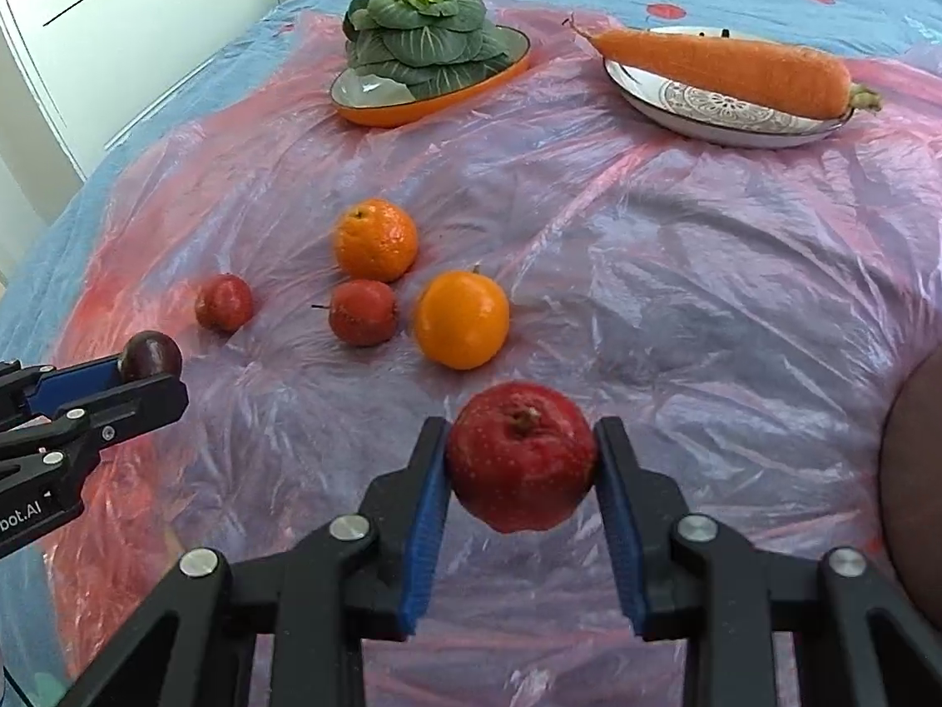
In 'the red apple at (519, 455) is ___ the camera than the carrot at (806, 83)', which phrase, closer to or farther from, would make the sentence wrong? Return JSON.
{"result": "farther from"}
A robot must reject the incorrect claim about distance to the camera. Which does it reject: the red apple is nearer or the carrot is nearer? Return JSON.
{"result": "the carrot is nearer"}
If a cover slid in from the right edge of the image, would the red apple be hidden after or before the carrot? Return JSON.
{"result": "after"}
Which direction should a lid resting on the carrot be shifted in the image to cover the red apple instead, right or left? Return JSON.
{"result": "left"}
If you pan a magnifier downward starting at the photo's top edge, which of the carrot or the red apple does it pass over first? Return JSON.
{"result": "the carrot"}
